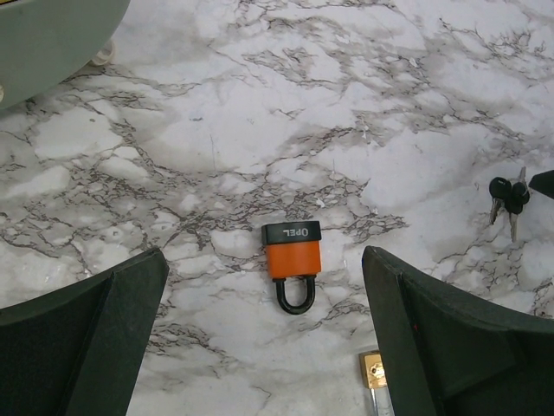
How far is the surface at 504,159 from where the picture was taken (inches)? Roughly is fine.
15 inches
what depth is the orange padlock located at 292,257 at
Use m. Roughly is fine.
0.26 metres
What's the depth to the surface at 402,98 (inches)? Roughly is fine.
14 inches
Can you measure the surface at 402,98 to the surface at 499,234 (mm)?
176 millimetres
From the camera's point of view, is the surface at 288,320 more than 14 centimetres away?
yep
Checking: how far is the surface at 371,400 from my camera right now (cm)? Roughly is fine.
28 centimetres
